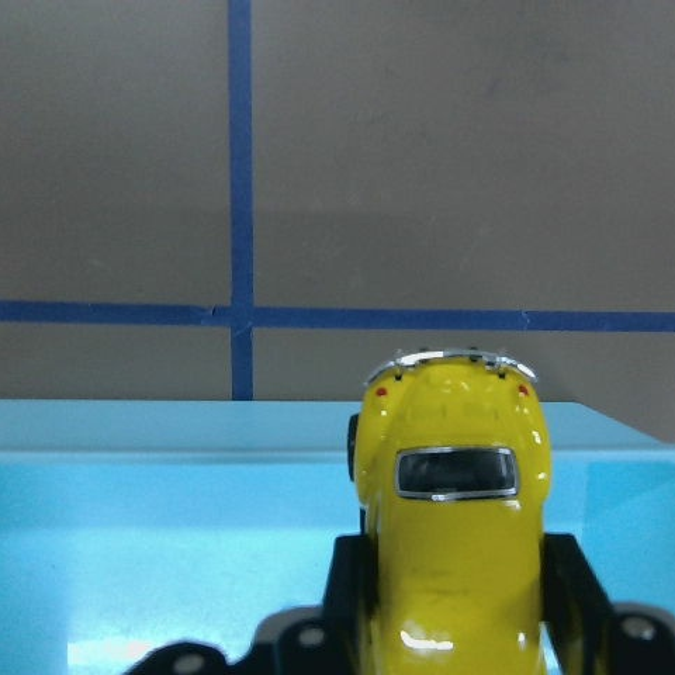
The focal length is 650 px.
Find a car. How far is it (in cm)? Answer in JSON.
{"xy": [449, 439], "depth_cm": 14.3}
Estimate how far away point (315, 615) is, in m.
0.119
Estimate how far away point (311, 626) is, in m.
0.113
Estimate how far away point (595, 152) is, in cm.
31.1
